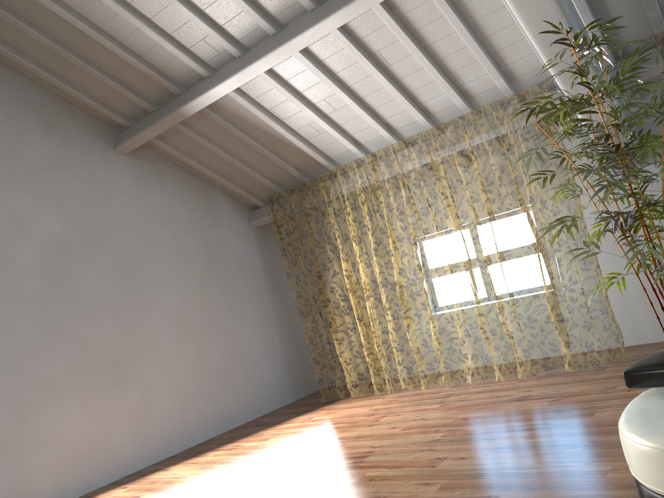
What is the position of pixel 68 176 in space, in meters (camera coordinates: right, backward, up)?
(-2.59, -5.66, 0.71)

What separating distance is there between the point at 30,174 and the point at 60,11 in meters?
1.51

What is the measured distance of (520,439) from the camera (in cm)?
358

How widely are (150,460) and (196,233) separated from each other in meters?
2.55

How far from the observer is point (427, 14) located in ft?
15.4

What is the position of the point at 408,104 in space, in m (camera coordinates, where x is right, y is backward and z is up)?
(0.74, -5.58, 1.41)

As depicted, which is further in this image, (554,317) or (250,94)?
(554,317)

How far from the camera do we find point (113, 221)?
5.94m

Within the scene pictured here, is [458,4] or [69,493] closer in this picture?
[458,4]

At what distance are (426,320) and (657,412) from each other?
12.6m

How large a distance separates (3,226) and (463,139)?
34.3ft

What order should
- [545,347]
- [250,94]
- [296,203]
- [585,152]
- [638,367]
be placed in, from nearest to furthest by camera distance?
1. [638,367]
2. [585,152]
3. [250,94]
4. [545,347]
5. [296,203]

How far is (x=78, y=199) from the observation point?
5688mm

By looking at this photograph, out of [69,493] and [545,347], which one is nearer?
[69,493]

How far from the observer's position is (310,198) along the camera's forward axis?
1689 centimetres

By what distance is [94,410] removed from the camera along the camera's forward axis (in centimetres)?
528

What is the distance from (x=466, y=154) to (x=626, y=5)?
29.5 feet

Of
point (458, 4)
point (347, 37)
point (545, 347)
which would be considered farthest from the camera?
point (545, 347)

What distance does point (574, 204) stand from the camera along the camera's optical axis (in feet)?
38.8

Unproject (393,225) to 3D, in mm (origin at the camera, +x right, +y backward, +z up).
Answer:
(1639, -15378, 616)

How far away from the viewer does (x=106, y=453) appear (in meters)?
5.27

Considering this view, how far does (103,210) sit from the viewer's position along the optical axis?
19.3ft

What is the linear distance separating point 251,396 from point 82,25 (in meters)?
4.30
